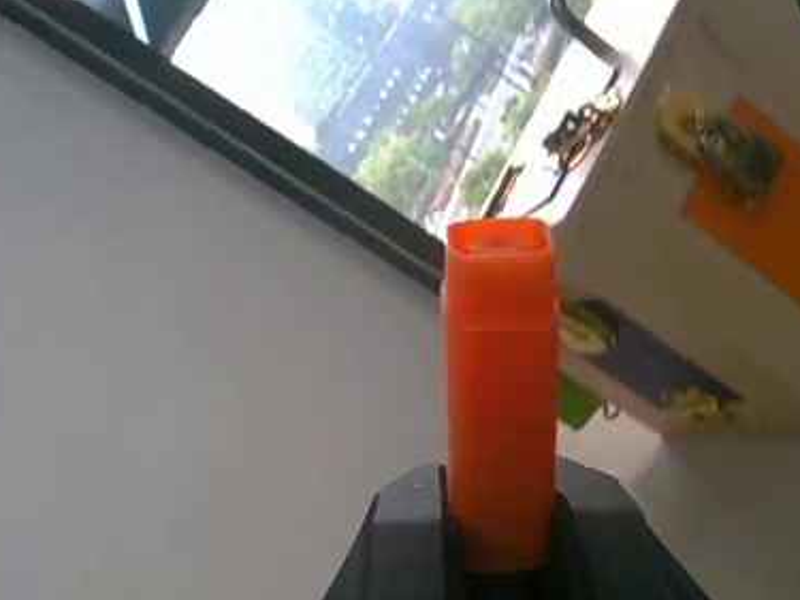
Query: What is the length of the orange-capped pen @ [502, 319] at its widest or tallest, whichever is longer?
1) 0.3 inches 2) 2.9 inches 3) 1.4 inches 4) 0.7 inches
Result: 3)
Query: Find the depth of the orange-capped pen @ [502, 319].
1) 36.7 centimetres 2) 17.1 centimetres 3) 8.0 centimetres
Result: 3)
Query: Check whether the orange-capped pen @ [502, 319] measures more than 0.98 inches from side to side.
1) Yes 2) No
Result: 2)
